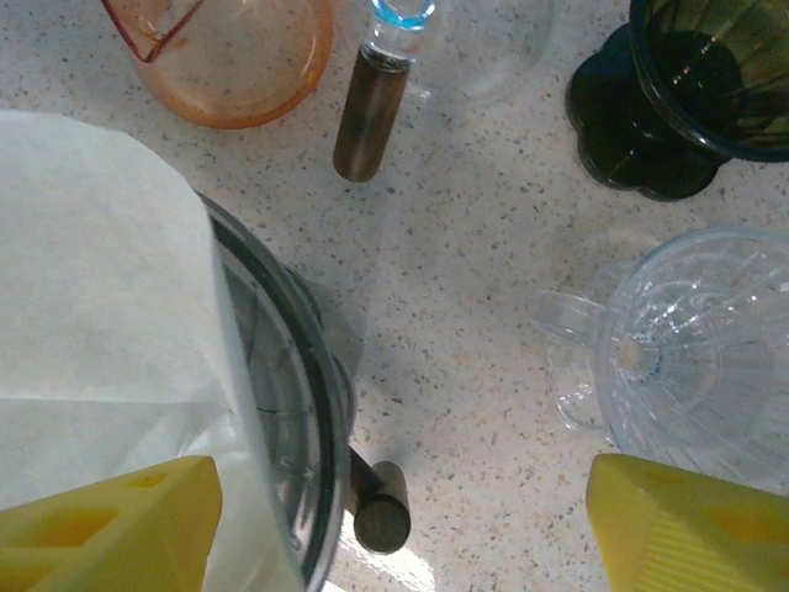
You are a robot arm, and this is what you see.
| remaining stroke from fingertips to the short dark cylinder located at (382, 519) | 4 centimeters |
